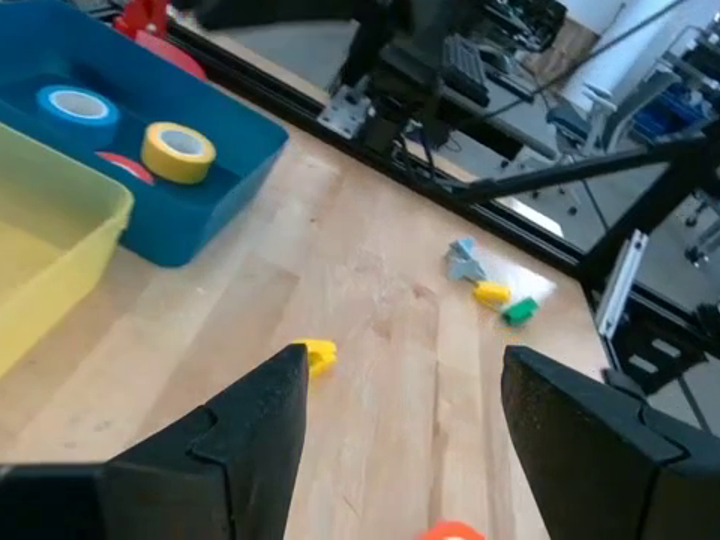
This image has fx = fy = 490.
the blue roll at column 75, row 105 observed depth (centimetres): 40.8
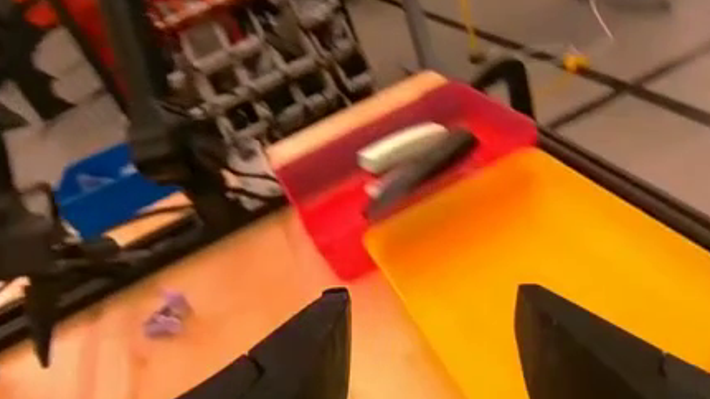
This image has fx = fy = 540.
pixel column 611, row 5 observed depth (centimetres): 287.4
